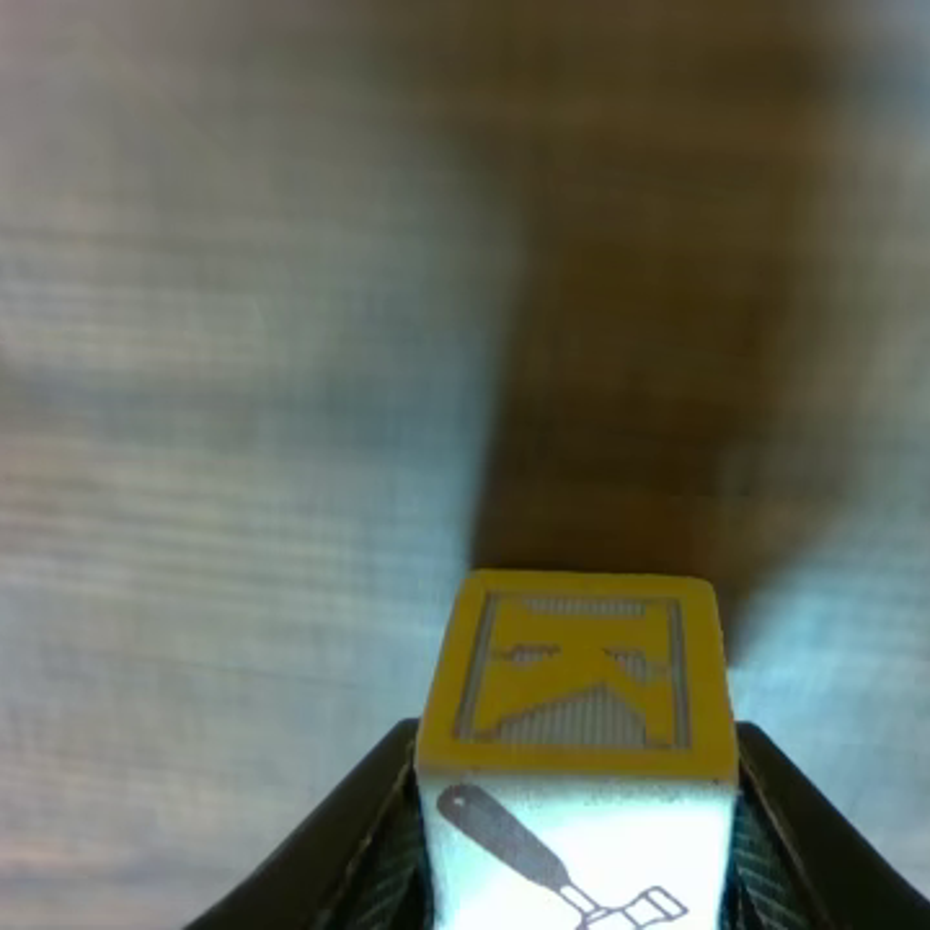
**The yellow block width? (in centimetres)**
The yellow block: about 3 centimeters.

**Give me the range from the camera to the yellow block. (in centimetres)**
It's roughly 8 centimeters from the lens.

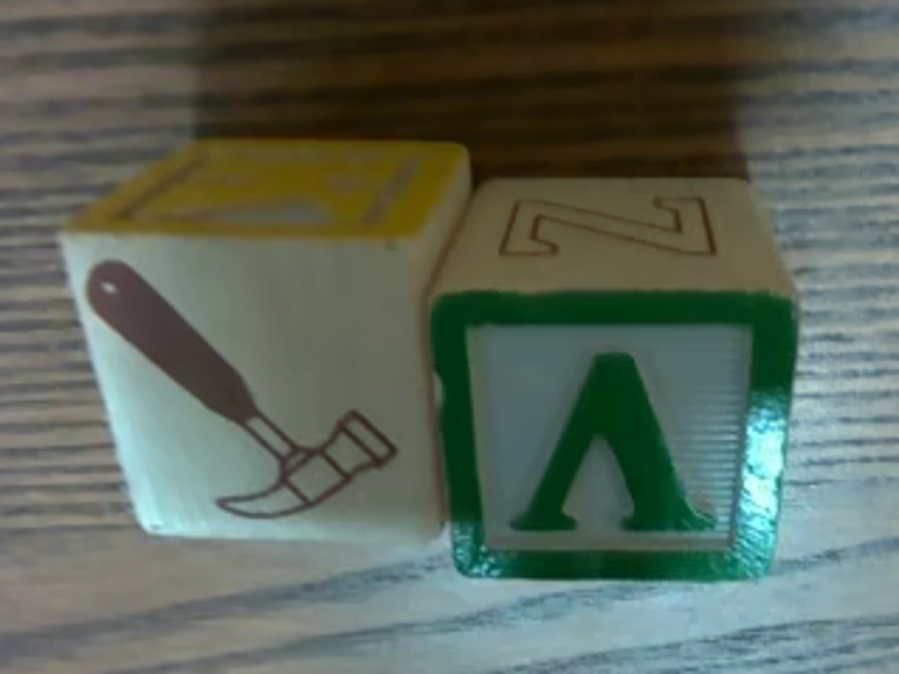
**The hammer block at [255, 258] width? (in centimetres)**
The hammer block at [255, 258]: about 3 centimeters.

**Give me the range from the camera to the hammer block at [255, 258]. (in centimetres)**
It's roughly 7 centimeters from the lens.

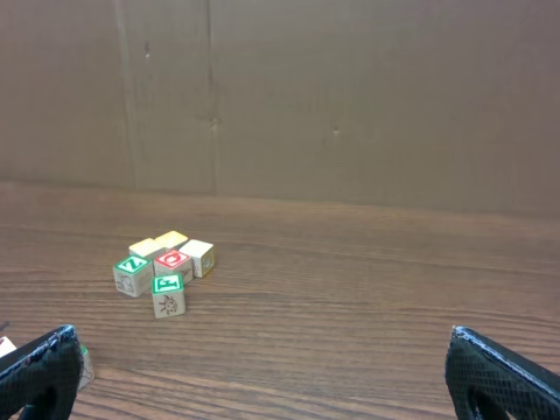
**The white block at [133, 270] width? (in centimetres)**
The white block at [133, 270]: about 4 centimeters.

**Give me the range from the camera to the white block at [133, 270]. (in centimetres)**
It's roughly 40 centimeters from the lens.

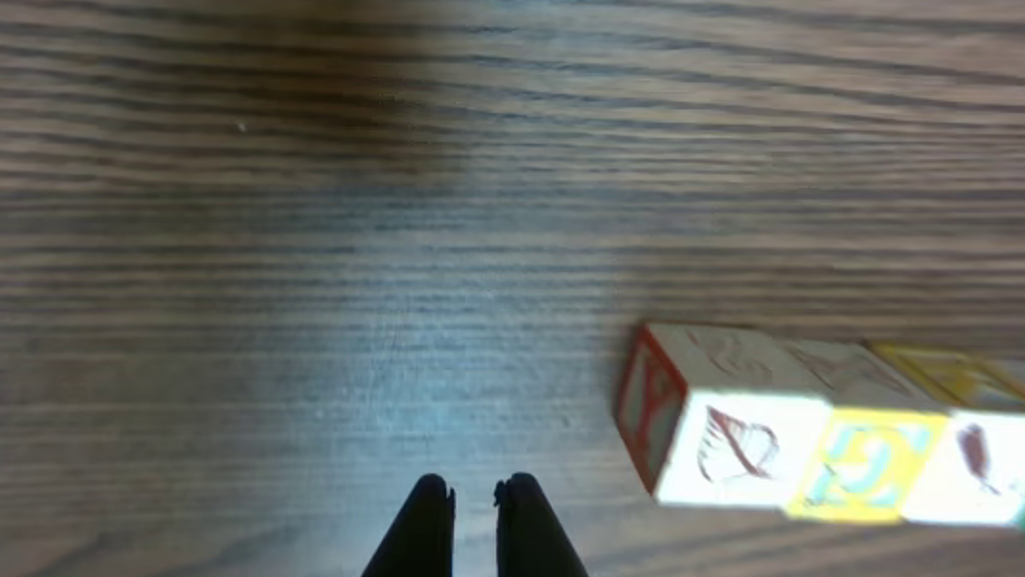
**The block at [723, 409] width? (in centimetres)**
The block at [723, 409]: about 5 centimeters.

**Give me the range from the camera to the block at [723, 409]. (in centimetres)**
It's roughly 12 centimeters from the lens.

